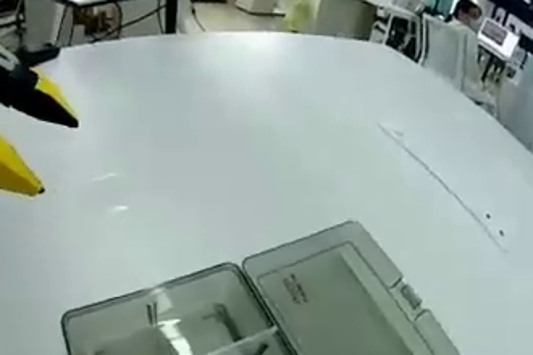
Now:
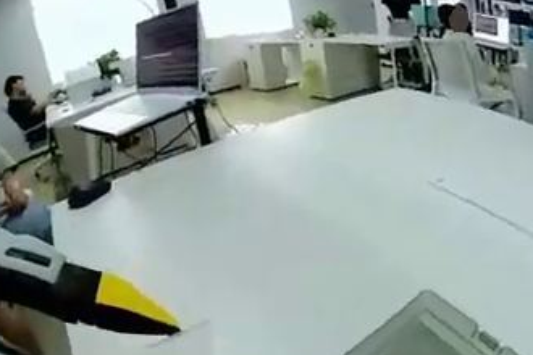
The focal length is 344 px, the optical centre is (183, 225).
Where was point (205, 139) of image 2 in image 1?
[171, 29]
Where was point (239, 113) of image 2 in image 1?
[216, 24]
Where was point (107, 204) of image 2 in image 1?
[53, 68]
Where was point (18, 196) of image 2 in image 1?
out of view
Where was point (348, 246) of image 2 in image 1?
[282, 158]
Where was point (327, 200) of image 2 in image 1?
[274, 111]
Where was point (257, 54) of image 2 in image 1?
out of view
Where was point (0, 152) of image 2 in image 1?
out of view
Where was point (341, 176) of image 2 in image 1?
[296, 95]
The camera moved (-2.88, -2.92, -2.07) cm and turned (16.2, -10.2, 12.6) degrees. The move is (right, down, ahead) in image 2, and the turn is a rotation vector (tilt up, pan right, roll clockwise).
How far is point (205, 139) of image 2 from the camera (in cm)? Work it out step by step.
Same point in image 1: (171, 29)
Lens distortion: too large to triangulate
Depth ~ 108.5 cm
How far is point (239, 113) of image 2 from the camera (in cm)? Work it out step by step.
Same point in image 1: (216, 24)
Lens distortion: too large to triangulate
Depth ~ 396.4 cm
